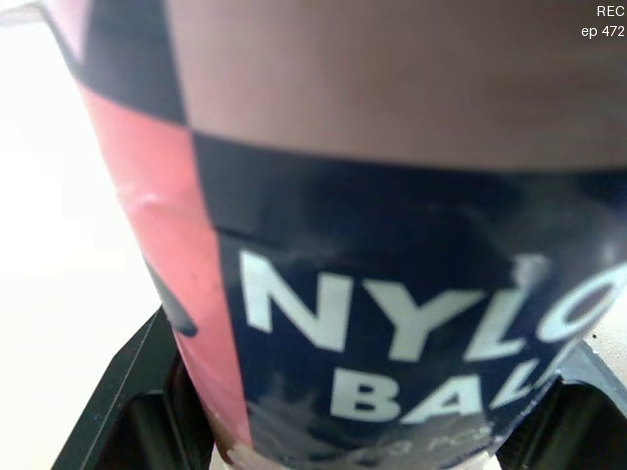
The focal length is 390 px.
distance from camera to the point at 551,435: 6 cm.
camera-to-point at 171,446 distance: 6 cm.
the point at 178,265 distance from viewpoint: 5 cm.
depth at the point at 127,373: 6 cm.
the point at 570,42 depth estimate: 3 cm.
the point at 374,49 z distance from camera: 3 cm.
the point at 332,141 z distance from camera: 4 cm.
